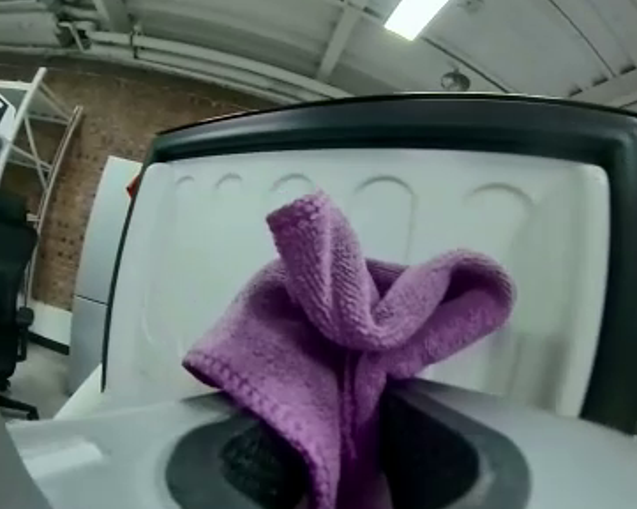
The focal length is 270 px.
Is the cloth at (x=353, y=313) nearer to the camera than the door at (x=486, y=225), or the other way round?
the cloth
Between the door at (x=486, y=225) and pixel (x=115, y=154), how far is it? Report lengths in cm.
232.5 centimeters
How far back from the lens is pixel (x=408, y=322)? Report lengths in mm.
79 millimeters
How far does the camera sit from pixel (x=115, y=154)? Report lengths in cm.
166.0 centimeters
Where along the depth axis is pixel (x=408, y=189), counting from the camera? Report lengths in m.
0.123 meters
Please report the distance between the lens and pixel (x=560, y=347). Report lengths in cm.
7.5 centimeters
